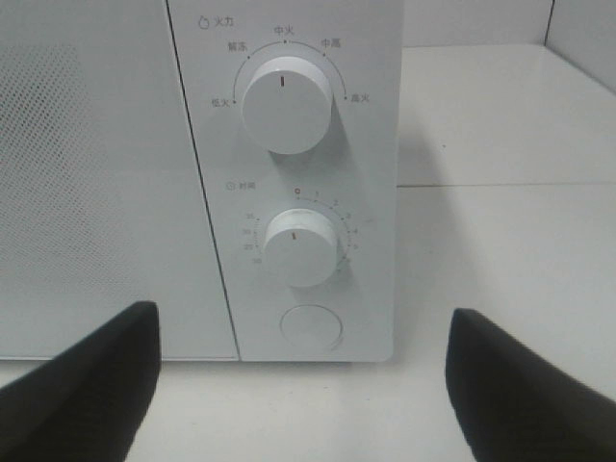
The timer knob — how far ahead of the fingertips along the approach axis? No need to be exact. 10 cm
